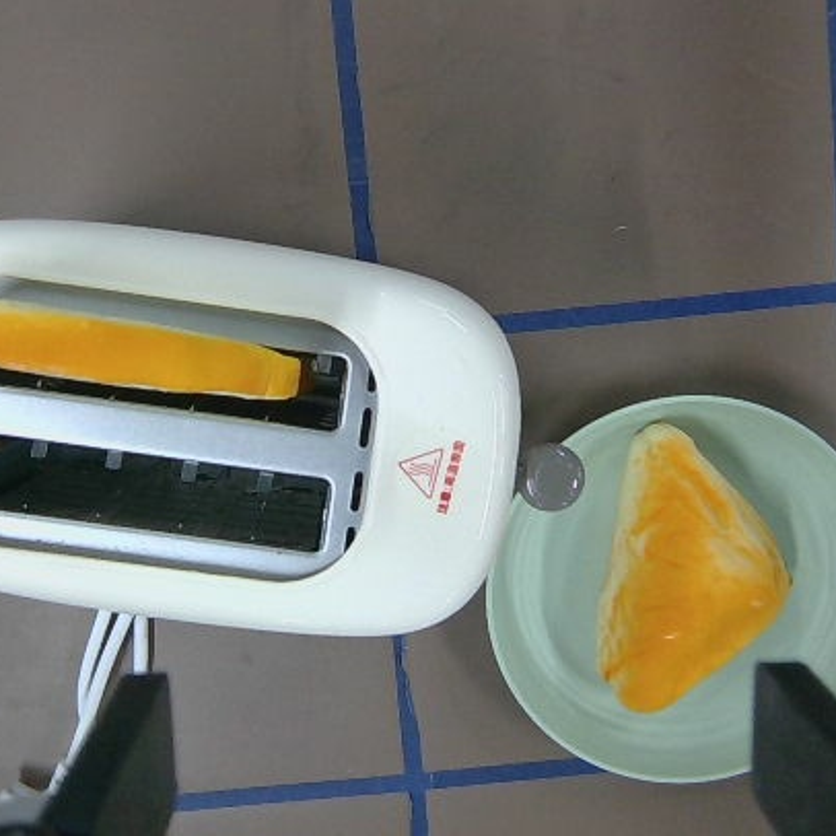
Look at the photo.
> In order to align with the green plate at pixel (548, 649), should the arm translate left or right?
right
> Based on the wrist camera, what up or down move of the end effector aligns it with the toaster in cm?
up by 3.0 cm
> State the lateral offset of the grey button with respect to the gripper tips. In cm, please.
right by 4.7 cm
> tool tip to the bread slice, distance please
In cm, please.
approximately 12.6 cm
> tool tip to the toast wedge, distance please
In cm, please.
approximately 31.4 cm
> How far in front of the tool tip does the grey button sit along the gripper's axis, ignoring sideways offset in cm?
approximately 18.0 cm
